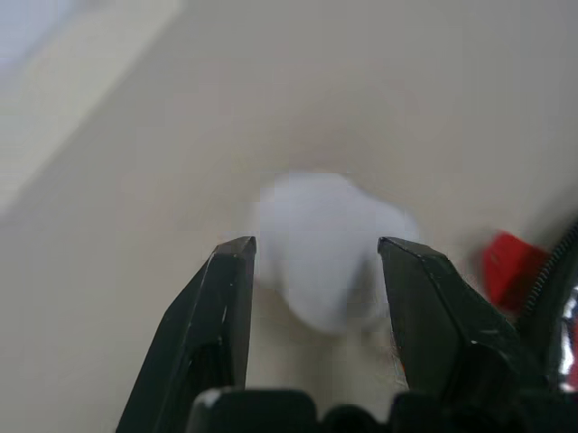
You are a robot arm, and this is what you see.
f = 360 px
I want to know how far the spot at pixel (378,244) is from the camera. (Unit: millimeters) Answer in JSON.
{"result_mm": 98}
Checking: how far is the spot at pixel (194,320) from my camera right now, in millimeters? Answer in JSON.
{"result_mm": 64}
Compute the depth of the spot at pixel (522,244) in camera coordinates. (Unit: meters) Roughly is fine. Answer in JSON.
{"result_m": 0.12}
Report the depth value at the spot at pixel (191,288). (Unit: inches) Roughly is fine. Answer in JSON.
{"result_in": 3}
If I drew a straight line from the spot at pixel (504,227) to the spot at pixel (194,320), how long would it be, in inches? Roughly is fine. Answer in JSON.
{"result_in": 4}
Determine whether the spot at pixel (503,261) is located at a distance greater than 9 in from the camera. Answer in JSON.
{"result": false}
